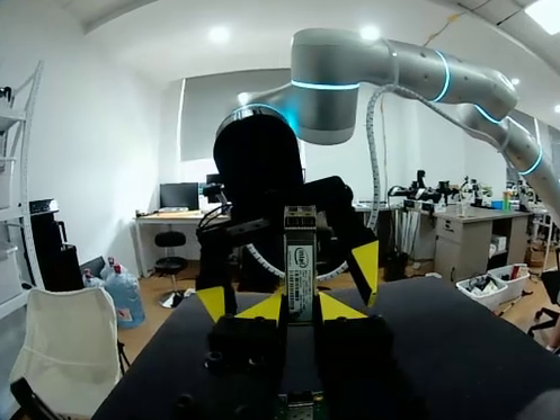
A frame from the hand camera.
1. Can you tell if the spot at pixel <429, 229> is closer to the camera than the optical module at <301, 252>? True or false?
False.
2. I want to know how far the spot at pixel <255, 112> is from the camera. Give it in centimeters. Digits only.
16.7
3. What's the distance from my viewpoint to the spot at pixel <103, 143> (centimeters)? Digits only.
182.1
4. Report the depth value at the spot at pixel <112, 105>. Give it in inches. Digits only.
73.0
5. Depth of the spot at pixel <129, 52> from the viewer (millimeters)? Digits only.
1796
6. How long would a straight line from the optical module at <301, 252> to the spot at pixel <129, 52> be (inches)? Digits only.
117.6
